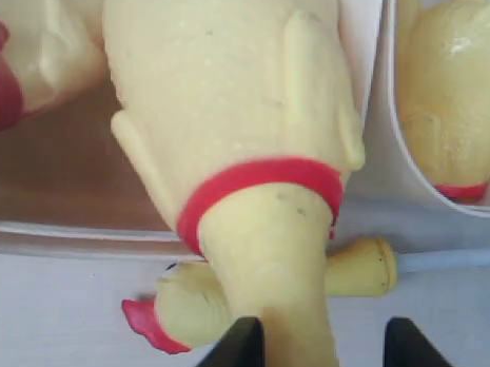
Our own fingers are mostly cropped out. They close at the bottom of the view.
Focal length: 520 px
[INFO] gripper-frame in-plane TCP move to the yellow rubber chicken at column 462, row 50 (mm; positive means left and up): [-82, +55]
